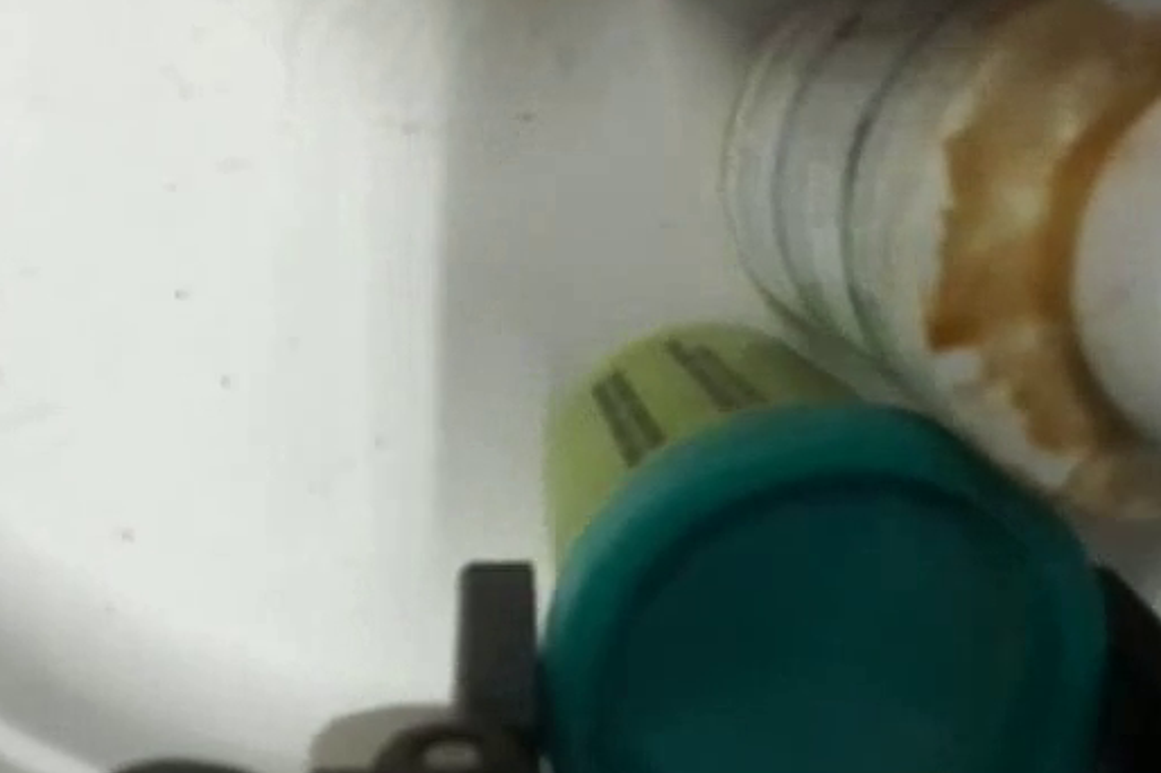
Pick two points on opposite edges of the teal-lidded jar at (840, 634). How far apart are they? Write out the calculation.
Real span: about 4.8 cm
Edges: (547, 631), (1103, 637)
Span in pixels = sqrt((1103 - 547)^2 + (637 - 631)^2) = 556 px
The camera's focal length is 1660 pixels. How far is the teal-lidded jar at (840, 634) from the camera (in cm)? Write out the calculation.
Distance = focal length * real span / span in pixels = 1660 * 4.8 / 556 = 14.3 cm
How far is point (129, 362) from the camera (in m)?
0.189
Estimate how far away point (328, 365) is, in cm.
19.0
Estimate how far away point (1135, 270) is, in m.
0.095
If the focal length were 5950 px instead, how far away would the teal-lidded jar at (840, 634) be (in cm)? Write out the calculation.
Distance = focal length * real span / span in pixels = 5950 * 4.8 / 556 = 51.4 cm
